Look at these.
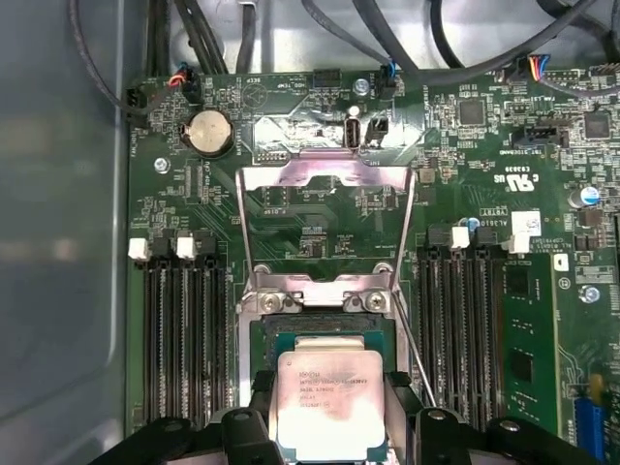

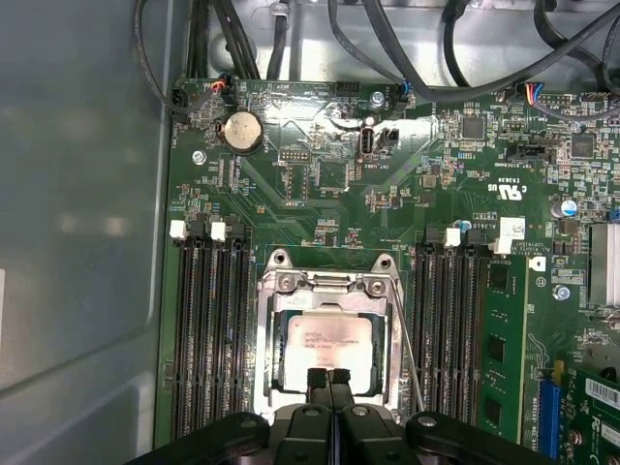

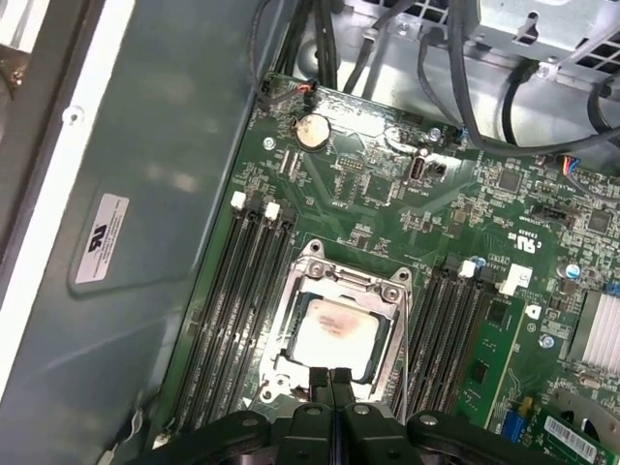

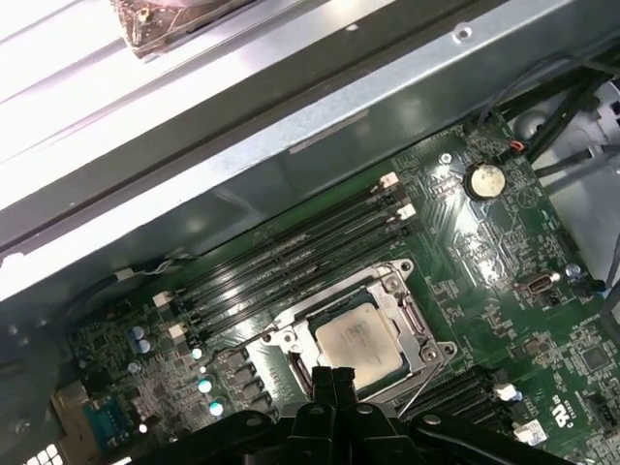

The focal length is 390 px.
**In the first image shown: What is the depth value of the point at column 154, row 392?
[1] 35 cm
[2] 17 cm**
2

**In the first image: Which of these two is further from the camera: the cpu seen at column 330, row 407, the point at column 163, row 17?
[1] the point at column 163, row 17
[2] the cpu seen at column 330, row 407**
1

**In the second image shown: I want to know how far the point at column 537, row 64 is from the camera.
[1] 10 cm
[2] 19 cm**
2

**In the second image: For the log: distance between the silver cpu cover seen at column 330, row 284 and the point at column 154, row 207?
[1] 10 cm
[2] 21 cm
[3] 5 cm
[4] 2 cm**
1

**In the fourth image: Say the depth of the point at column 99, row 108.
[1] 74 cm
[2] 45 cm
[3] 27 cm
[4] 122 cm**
3

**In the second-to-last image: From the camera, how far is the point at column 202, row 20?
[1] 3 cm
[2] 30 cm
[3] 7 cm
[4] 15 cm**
4

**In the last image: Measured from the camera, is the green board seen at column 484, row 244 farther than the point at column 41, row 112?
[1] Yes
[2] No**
2

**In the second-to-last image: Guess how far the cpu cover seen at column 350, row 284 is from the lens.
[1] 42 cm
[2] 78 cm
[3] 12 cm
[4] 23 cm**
4

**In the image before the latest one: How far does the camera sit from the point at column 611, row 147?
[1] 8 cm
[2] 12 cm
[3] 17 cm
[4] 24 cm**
4

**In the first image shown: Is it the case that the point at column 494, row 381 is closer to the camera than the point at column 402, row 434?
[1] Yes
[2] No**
2

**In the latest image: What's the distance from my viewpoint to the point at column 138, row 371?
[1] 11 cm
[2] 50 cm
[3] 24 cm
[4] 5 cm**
3

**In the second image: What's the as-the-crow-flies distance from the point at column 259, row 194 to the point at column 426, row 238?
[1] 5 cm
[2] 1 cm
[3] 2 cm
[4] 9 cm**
4

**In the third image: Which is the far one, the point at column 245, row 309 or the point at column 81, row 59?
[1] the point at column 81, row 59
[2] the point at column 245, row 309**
2

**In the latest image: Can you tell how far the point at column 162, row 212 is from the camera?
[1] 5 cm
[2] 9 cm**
2

